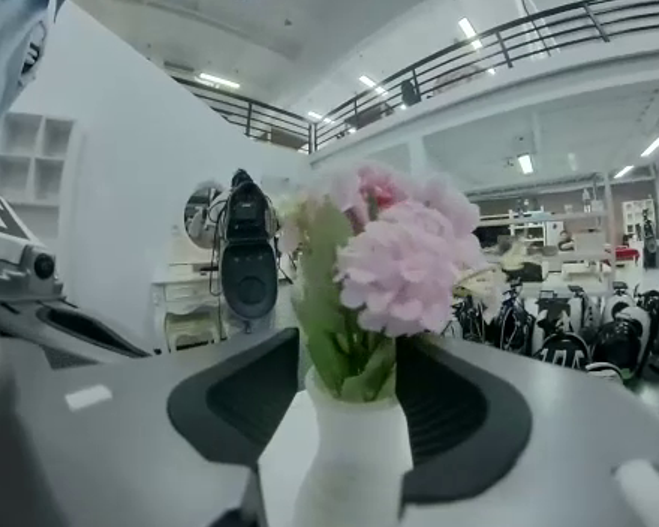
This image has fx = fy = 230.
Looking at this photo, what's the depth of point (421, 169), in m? 2.51 m
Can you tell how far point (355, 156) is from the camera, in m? 3.34 m
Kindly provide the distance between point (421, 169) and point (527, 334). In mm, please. 2148 mm
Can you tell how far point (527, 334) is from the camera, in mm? 1256 mm
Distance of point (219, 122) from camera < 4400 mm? yes
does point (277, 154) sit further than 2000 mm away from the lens yes
